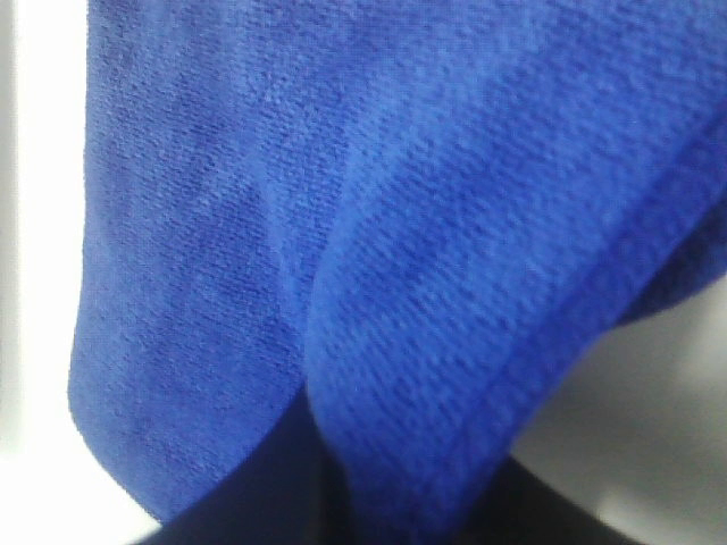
### Find the depth of the point at (651, 392). Measure in centimeters.
10.6 centimetres

### Depth difference? the point at (31, 476) vs. the point at (387, 409). Measure in centimeters.
19.7 centimetres

### Is it the case that the point at (629, 353) lies farther from the camera than the point at (2, 397)? Answer yes or no.
no

### Report the depth value at the point at (63, 401). Measure in centimeters.
24.7 centimetres

### What's the camera's distance to the point at (710, 380)? Measure in centimeters.
10.0 centimetres

